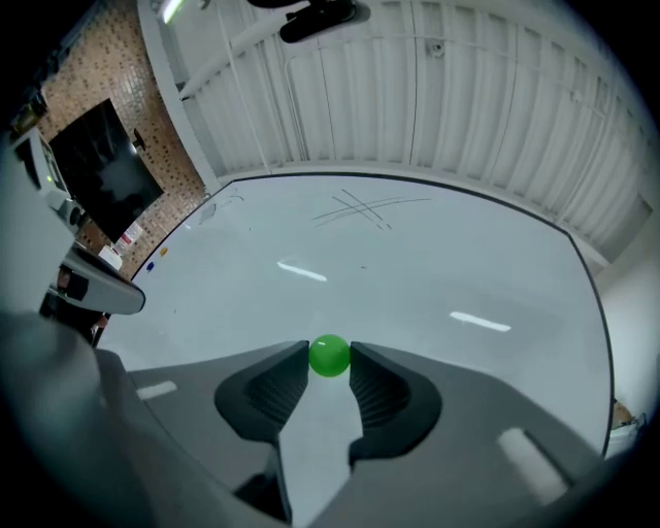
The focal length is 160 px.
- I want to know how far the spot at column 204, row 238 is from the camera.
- Approximately 0.308m.
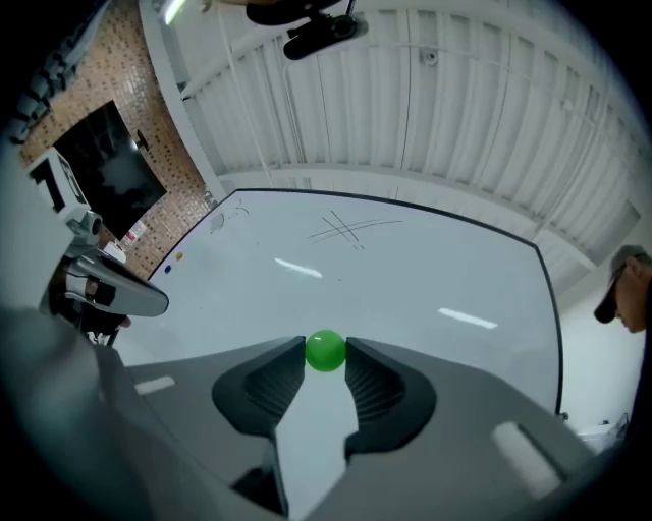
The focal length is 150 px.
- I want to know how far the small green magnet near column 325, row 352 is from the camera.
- Approximately 0.102m.
